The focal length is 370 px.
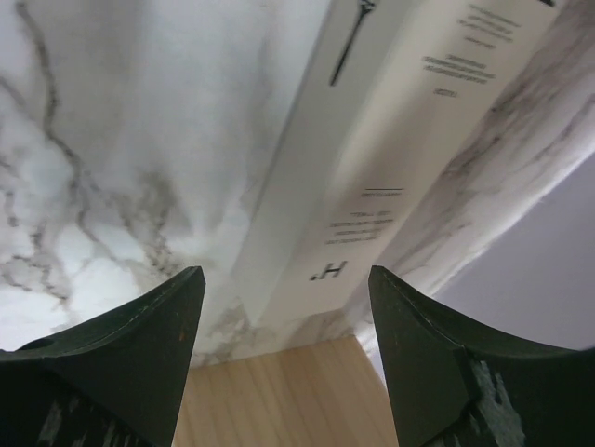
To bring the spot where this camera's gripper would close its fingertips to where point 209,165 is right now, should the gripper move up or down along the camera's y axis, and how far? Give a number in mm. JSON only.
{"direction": "up", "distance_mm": 43}

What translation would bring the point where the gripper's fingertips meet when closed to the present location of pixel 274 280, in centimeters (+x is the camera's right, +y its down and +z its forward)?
(-0.5, 0.5, 1.2)

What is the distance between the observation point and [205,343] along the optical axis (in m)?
0.250

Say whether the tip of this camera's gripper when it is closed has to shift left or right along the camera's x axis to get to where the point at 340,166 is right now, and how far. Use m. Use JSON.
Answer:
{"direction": "right", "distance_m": 0.019}

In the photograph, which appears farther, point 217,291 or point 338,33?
point 217,291

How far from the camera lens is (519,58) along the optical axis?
11.6 cm

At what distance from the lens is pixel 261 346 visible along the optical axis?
0.971 feet

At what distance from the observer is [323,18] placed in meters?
0.116

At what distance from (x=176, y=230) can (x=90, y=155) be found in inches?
1.97

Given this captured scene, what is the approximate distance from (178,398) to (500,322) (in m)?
0.338

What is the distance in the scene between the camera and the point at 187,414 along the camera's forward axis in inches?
9.81

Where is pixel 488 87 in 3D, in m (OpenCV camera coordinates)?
(0.063, -0.046, 0.121)

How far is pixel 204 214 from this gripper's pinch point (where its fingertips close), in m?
0.044

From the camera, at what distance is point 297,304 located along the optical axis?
183mm

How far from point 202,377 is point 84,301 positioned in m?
0.134

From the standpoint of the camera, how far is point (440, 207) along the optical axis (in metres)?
0.248

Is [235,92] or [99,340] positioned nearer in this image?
[99,340]

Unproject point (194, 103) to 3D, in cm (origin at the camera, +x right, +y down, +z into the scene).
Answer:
(-3.5, -4.0, 11.9)

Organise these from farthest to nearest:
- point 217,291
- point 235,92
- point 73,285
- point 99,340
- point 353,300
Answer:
point 353,300 > point 217,291 > point 73,285 > point 235,92 > point 99,340

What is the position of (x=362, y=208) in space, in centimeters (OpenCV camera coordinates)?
(2.4, -0.7, 14.3)

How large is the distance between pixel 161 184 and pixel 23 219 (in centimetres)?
4.6

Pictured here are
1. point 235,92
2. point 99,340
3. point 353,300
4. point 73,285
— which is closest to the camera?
point 99,340

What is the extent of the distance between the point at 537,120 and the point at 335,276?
15.9 cm

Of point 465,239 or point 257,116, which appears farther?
point 465,239

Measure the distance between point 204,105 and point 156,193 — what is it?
0.040 metres

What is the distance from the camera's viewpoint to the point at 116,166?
124mm

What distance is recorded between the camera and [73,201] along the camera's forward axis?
0.127m
